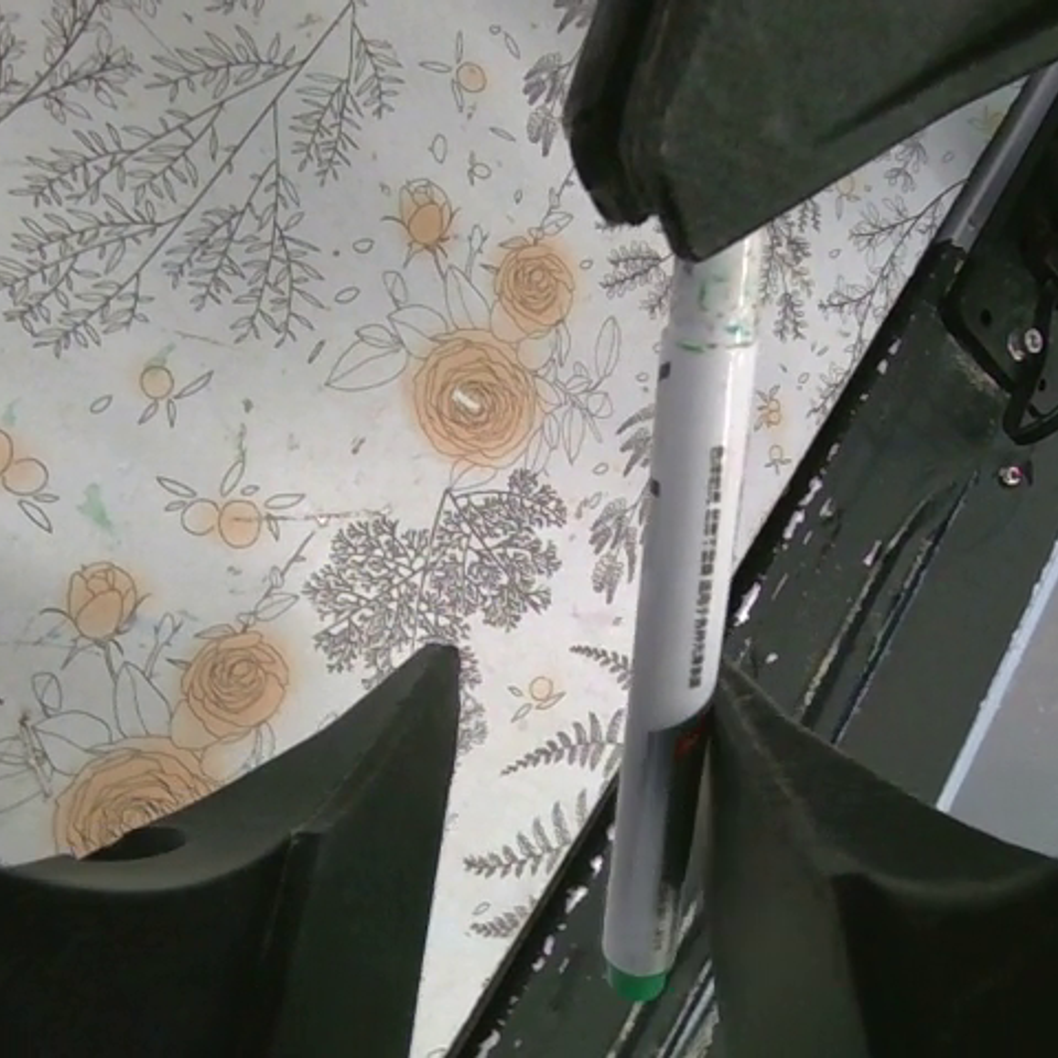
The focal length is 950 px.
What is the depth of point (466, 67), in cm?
28.7
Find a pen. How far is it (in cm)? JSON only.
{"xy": [708, 347], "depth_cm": 9.8}
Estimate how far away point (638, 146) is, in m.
0.08
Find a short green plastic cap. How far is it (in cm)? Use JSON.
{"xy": [638, 986], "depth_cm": 13.0}
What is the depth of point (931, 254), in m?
0.38
